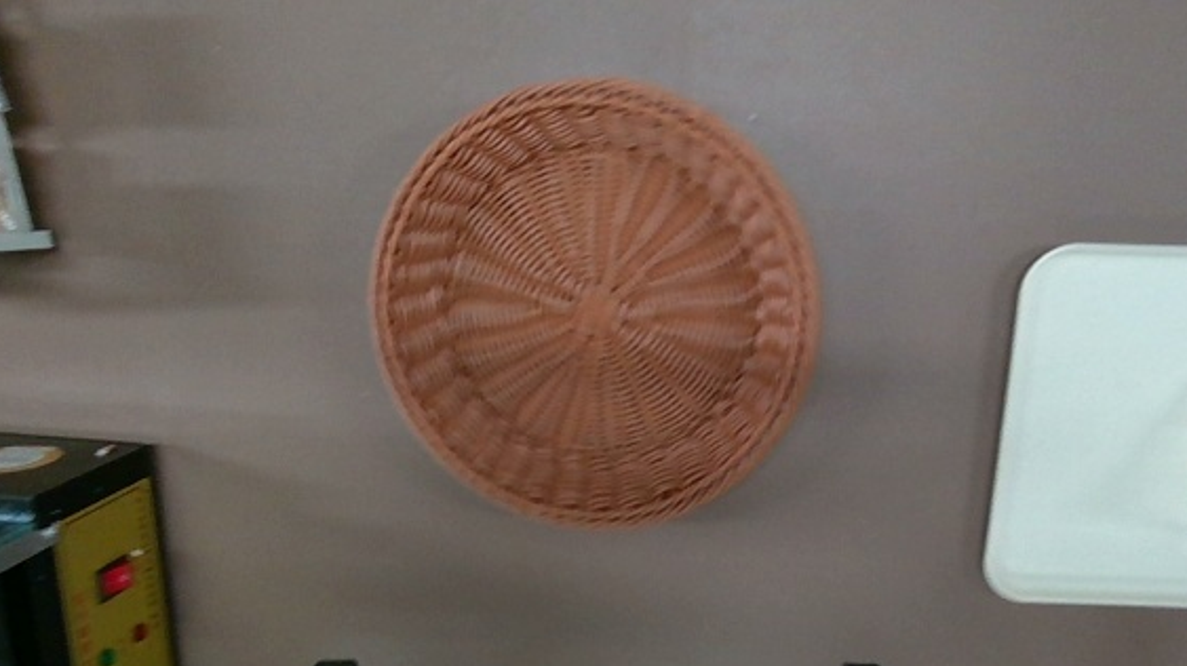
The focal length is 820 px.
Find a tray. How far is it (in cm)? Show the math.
Position in the image: (1095, 424)
Edges: (1160, 605), (1167, 246)
Span in the image = √((1167 − 1160)² + (605 − 246)²) = 359 px
True span ≈ 26.8 cm
Depth = focal length × true span ÷ span in the image = 820 × 26.8 ÷ 359 = 61.2 cm
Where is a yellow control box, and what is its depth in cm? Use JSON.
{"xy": [104, 624], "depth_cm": 58.4}
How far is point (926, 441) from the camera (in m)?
0.599
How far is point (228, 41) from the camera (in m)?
0.553
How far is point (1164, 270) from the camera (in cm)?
55.6
